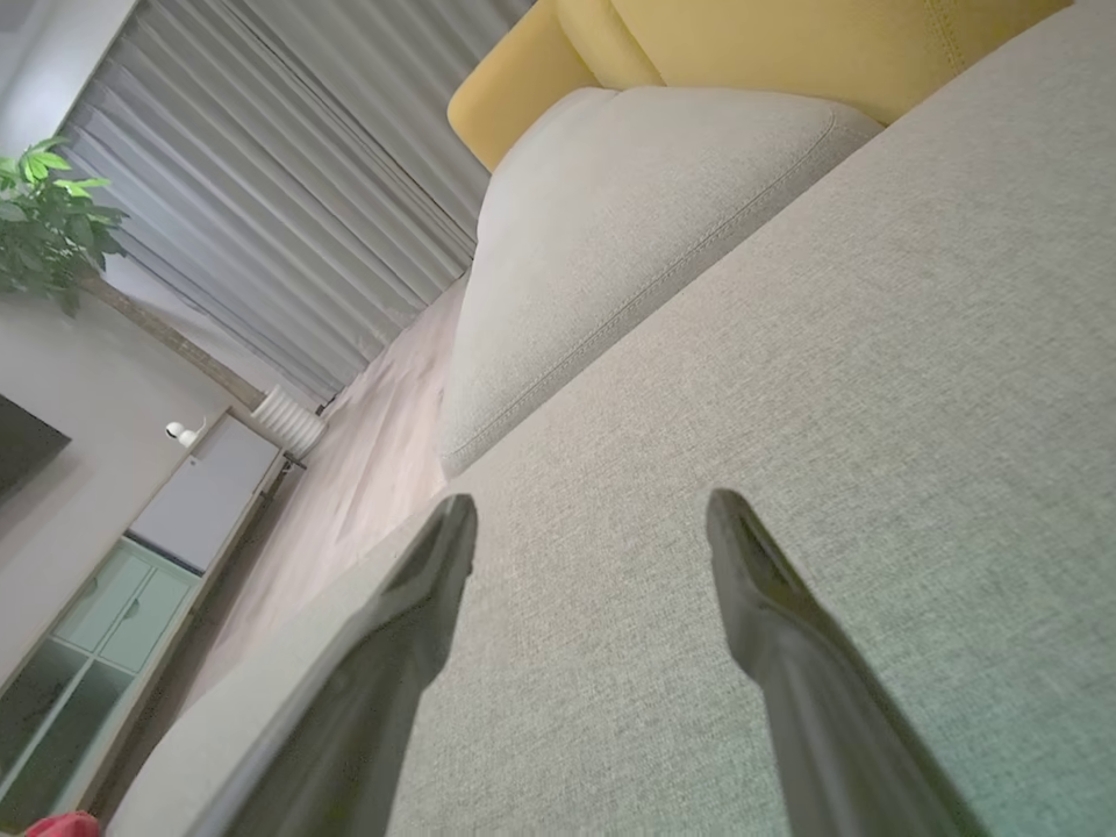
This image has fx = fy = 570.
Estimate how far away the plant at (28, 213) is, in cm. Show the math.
Real size ≈ 71.7 cm
Endpoints: (20, 293), (36, 143)
Size in the image = √((36 − 20)² + (293 − 143)²) = 151 px
Distance = focal length × real size ÷ size in the image = 570 × 71.7 ÷ 151 = 270.7 cm
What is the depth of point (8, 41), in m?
2.622
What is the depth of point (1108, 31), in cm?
25.0
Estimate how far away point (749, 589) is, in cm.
8.3
